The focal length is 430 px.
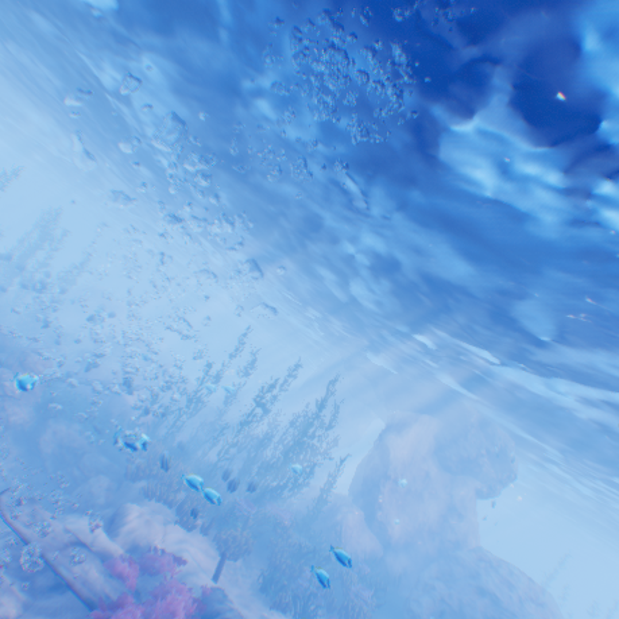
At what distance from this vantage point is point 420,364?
88.2ft

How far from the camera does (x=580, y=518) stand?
4040cm

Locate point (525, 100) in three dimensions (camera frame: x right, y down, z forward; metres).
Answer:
(3.75, -3.57, 7.48)

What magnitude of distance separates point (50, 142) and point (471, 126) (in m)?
38.5

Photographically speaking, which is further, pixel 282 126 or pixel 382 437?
pixel 382 437

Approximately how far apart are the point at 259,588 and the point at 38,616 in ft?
27.9

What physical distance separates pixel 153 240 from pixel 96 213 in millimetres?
16062

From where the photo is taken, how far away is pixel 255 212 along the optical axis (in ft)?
69.9

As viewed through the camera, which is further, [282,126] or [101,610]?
[282,126]

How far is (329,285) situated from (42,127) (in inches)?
1012

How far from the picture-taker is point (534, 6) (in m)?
6.24

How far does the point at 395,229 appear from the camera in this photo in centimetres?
1416

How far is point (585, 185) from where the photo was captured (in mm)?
8038

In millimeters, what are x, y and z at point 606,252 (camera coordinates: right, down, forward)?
(6529, -1223, 9074)

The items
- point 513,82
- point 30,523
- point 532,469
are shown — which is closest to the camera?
point 513,82

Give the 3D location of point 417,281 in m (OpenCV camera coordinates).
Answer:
(4.22, -1.03, 16.45)

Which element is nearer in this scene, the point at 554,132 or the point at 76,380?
the point at 554,132

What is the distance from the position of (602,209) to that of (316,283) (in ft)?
59.3

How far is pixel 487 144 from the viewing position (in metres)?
8.81

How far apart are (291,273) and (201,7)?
16.5 metres

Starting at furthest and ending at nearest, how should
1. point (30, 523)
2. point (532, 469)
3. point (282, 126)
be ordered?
point (532, 469) → point (282, 126) → point (30, 523)

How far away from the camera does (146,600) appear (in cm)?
1045

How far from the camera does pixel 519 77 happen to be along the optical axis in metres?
7.22
